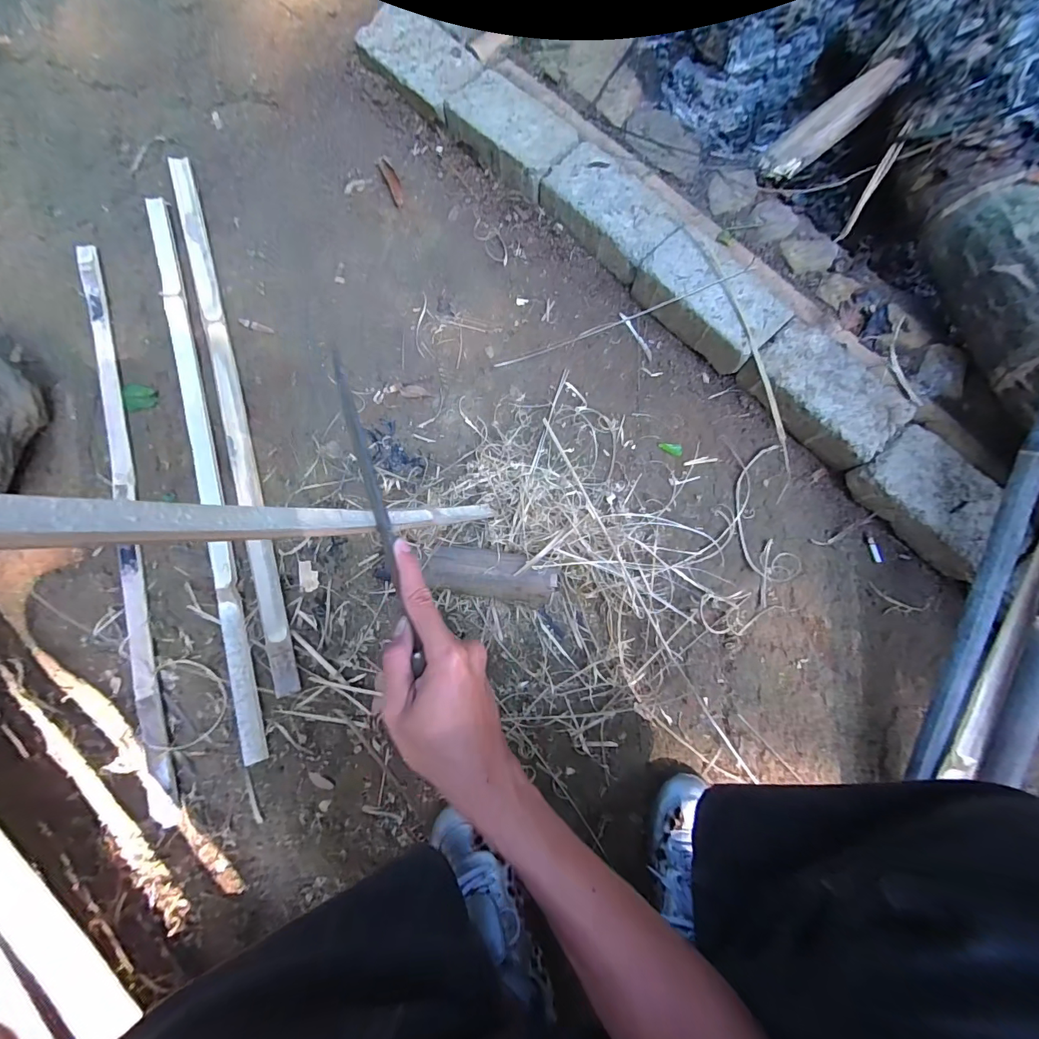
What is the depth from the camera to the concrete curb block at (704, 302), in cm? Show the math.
Edge pixels: (655, 248), (761, 348)
Physical size across the line of sight ≈ 21.9 cm
Size in pixels = √((761 − 655)² + (348 − 248)²) = 146 px
Focal length ≈ 440 px
Distance = focal length × physical size ÷ size in pixels = 440 × 21.9 ÷ 146 = 66.0 cm
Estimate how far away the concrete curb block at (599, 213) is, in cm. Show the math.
Edge pixels: (557, 164), (652, 252)
Physical size across the line of sight ≈ 20.2 cm
Size in pixels = √((652 − 557)² + (252 − 164)²) = 129 px
Distance = focal length × physical size ÷ size in pixels = 440 × 20.2 ÷ 129 = 68.9 cm
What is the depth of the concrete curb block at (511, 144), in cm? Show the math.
Edge pixels: (453, 93), (553, 165)
Physical size across the line of sight ≈ 19.9 cm
Size in pixels = √((553 − 453)² + (165 − 93)²) = 123 px
Distance = focal length × physical size ÷ size in pixels = 440 × 19.9 ÷ 123 = 71.2 cm
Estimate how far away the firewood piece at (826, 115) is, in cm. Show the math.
Edge pixels: (758, 178), (908, 64)
Physical size across the line of sight ≈ 29.1 cm
Size in pixels = √((908 − 758)² + (178 − 64)²) = 188 px
Distance = focal length × physical size ÷ size in pixels = 440 × 29.1 ÷ 188 = 68.1 cm
